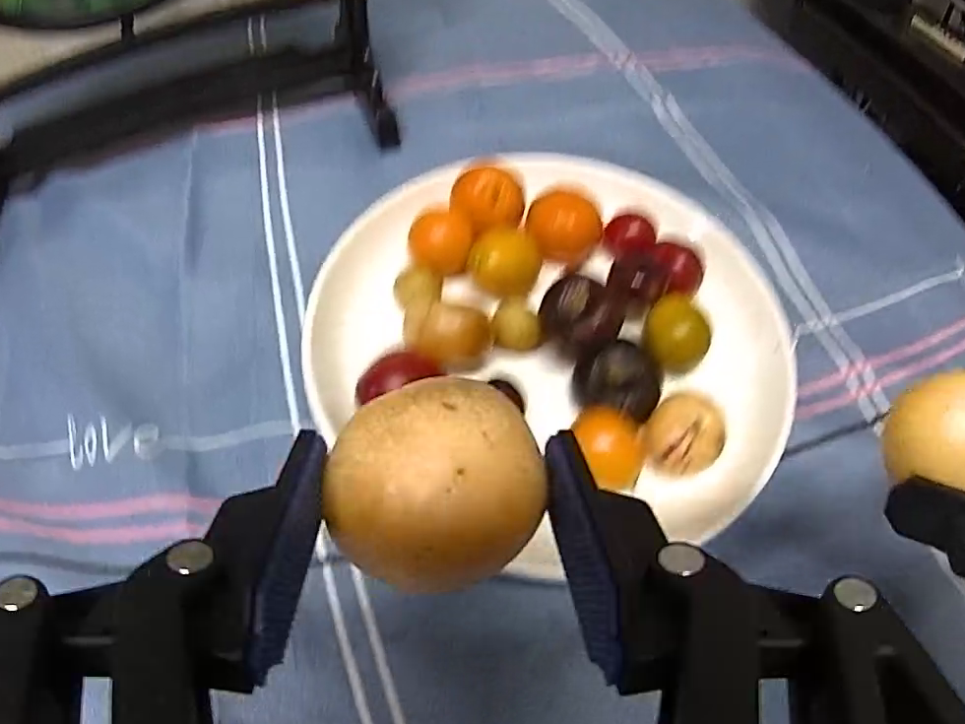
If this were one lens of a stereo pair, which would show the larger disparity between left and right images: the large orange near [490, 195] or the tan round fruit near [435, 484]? The tan round fruit.
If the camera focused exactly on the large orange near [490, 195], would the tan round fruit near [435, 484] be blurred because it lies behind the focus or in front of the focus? In front of the focus.
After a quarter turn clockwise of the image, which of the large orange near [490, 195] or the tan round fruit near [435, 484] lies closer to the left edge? The tan round fruit.
